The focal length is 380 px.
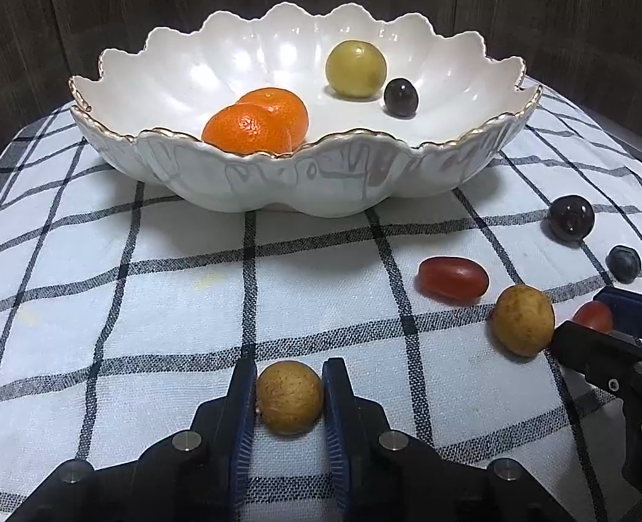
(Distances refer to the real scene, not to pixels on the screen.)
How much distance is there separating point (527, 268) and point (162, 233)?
18.0cm

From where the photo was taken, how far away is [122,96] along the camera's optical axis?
0.21 m

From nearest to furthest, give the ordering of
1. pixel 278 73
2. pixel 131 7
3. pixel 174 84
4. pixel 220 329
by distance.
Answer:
1. pixel 220 329
2. pixel 174 84
3. pixel 278 73
4. pixel 131 7

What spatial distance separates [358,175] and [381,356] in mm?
64

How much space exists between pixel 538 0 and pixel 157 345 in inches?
24.59

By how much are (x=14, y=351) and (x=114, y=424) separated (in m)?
0.07

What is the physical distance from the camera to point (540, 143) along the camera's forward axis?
0.25 metres

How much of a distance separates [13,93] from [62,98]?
0.08 metres

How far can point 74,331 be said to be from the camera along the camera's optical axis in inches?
5.25

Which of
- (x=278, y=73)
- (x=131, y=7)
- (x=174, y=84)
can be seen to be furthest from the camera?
(x=131, y=7)

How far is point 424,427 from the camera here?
0.11 meters

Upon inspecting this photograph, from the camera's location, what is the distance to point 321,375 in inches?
5.02

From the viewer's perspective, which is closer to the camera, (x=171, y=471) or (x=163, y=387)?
(x=171, y=471)

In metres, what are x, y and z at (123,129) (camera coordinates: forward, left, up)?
(0.192, 0.115, 0.079)

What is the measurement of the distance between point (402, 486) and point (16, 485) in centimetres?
13.1

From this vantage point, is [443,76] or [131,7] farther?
[131,7]

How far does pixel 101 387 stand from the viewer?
0.12m

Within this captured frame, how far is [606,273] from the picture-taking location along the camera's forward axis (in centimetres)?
16.1

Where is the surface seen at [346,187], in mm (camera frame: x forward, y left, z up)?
(129, -9, 25)

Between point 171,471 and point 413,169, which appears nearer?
point 171,471

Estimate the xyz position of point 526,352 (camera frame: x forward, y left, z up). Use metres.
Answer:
(0.124, -0.078, -0.033)

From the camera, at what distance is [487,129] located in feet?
0.40

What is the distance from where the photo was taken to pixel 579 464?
3.85 inches
